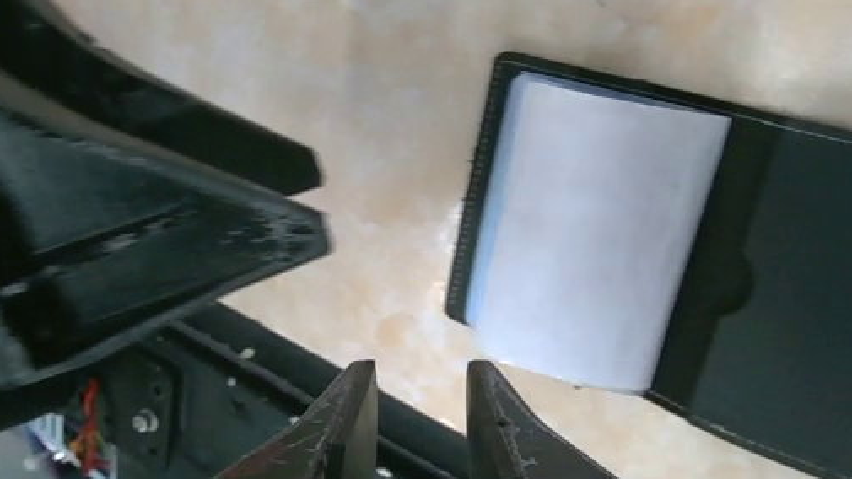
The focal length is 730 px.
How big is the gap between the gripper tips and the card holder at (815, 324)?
13.4 cm
